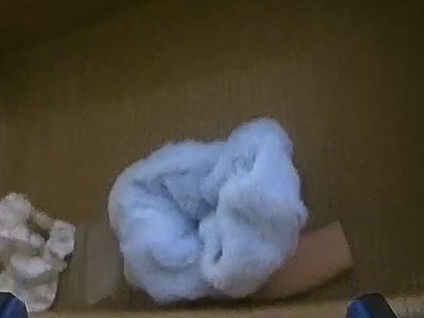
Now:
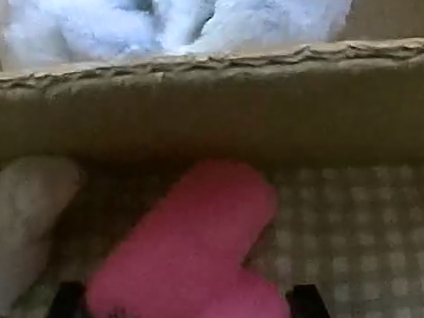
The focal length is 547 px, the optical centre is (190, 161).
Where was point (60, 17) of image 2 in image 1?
[149, 246]
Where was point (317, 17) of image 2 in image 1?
[275, 254]
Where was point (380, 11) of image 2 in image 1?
[352, 199]
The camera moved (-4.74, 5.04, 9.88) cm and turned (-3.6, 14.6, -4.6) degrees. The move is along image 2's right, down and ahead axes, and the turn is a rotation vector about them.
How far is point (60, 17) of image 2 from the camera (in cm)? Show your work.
Same point in image 1: (149, 246)
Lens distortion: too large to triangulate
Depth by eye: about 11.9 cm
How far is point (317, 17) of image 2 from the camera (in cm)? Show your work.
Same point in image 1: (275, 254)
Lens distortion: too large to triangulate
Depth by eye: about 10.3 cm
